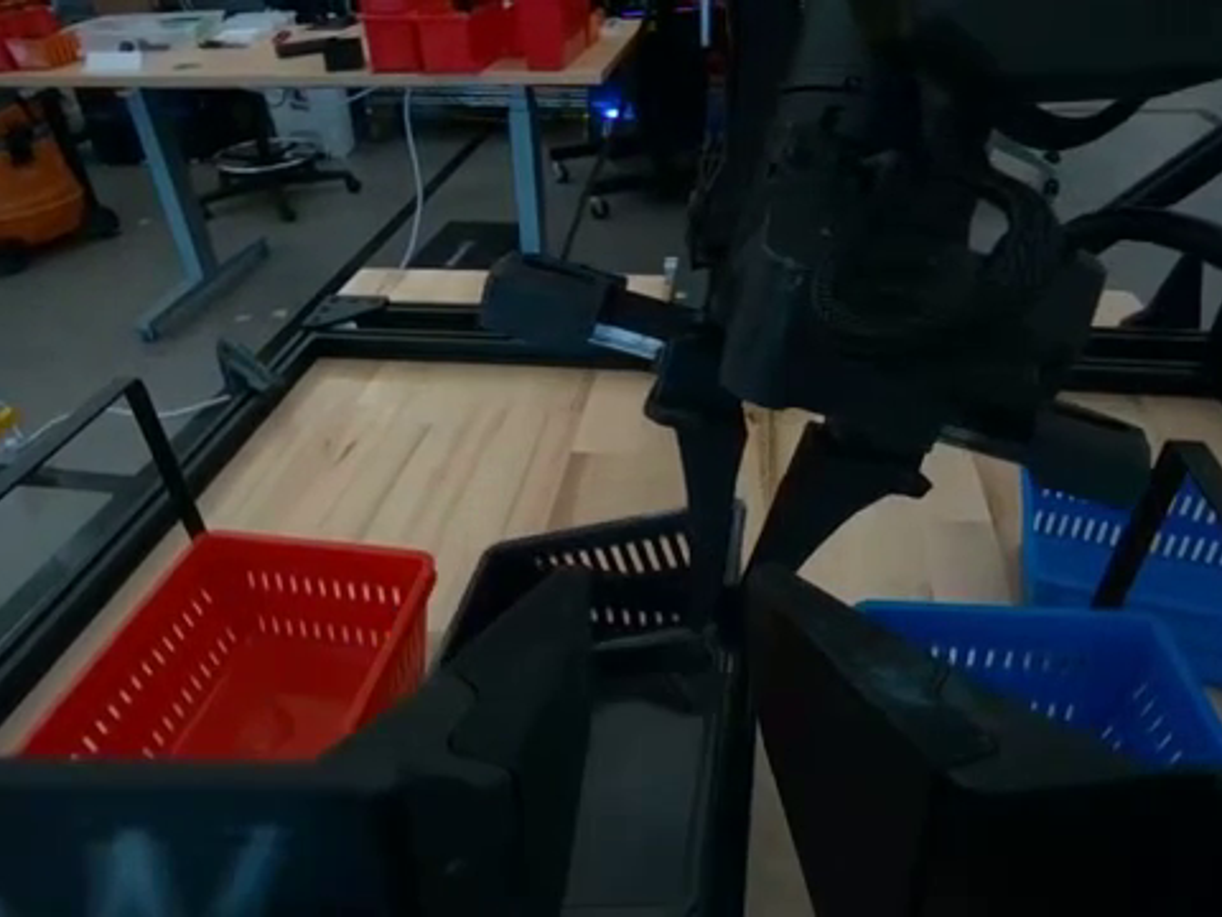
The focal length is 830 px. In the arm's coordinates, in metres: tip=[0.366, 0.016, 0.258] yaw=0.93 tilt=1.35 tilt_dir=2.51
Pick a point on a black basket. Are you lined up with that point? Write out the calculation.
Black basket: pixel (660, 836)
Spot straight below the gripper: below the picture
Offset right in the picture ≈ 0.003 m
Offset up in the picture ≈ 0.108 m
Picture right, in the arm's axes = (cos(yaw), sin(yaw)) = (cos(0.93), sin(0.93)) = (0.598, 0.802)
Picture up, in the arm's axes = (-sin(yaw), cos(yaw)) = (-0.802, 0.598)
Move = offset right * picture right + offset up * picture up = 0.003 * (0.598, 0.802) + 0.108 * (-0.802, 0.598) = (-0.085, 0.067) m
Target = tip + move = (0.366, 0.016) + (-0.085, 0.067) = (0.281, 0.083) m
Distance to move = sqrt((-0.085)^2 + 0.067^2) = 0.108 m
Lined up (within 0.02 m)? 0.108 >= 0.02, so no
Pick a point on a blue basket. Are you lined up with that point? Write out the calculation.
Blue basket: pixel (1085, 663)
Spot straight below the gripper: below the picture
Offset right in the picture ≈ 0.169 m
Offset up in the picture ≈ 0.145 m
Picture right, in the arm's axes = (cos(yaw), sin(yaw)) = (cos(0.93), sin(0.93)) = (0.598, 0.802)
Picture up, in the arm's axes = (-sin(yaw), cos(yaw)) = (-0.802, 0.598)
Move = offset right * picture right + offset up * picture up = 0.169 * (0.598, 0.802) + 0.145 * (-0.802, 0.598) = (-0.015, 0.222) m
Target = tip + move = (0.366, 0.016) + (-0.015, 0.222) = (0.351, 0.238) m
Distance to move = sqrt((-0.015)^2 + 0.222^2) = 0.223 m
Lined up (within 0.02 m)? 0.223 >= 0.02, so no
